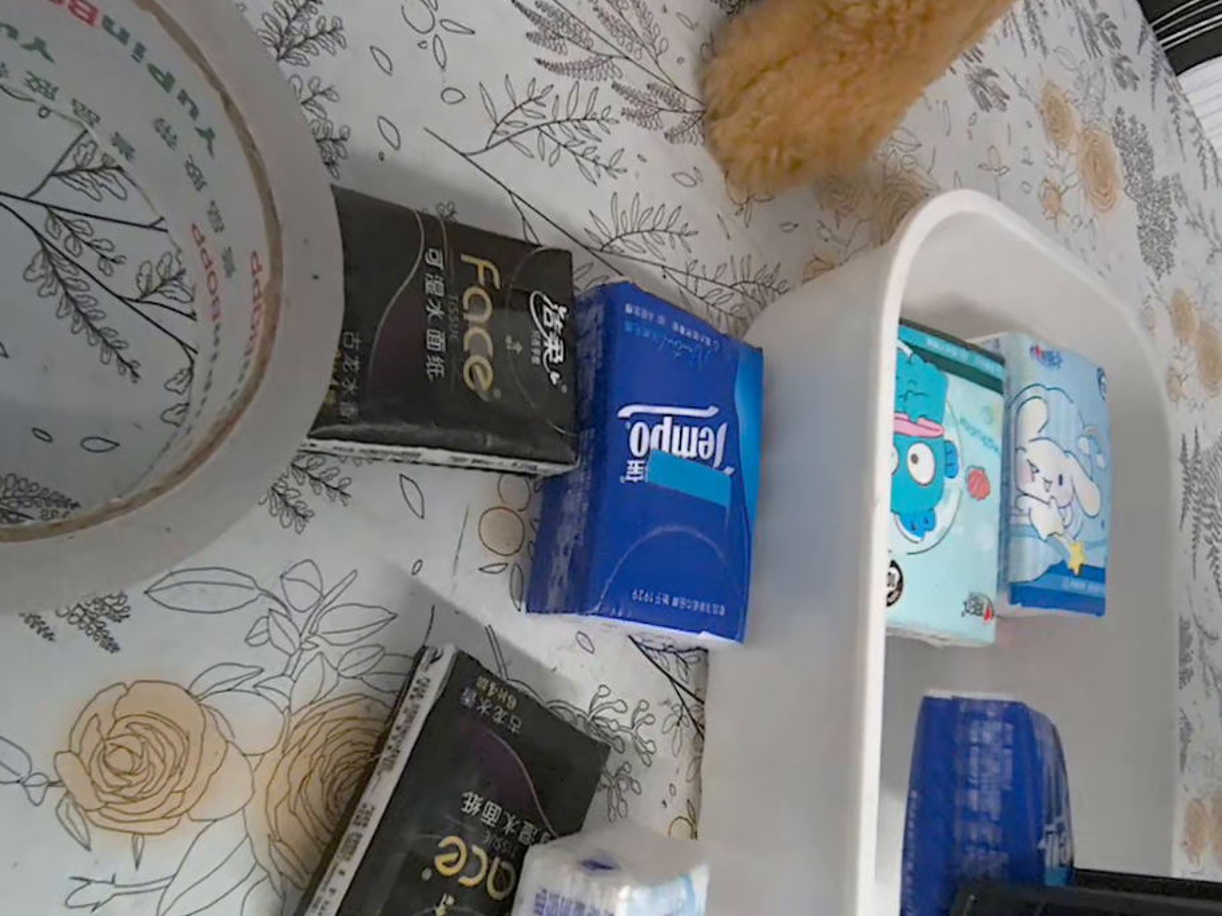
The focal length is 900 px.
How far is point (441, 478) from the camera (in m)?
0.208
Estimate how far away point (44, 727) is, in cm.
15.9
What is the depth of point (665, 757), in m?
0.246
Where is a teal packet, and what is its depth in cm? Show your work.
Pixel: (944, 489)
Endpoints: (944, 640), (951, 336)
Size in the image = √((951 − 944)² + (640 − 336)²) = 304 px
True size ≈ 7.2 cm
Depth = focal length × true size / size in the image = 900 × 7.2 / 304 = 21.3 cm
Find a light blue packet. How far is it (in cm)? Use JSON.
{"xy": [1053, 474], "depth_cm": 25.4}
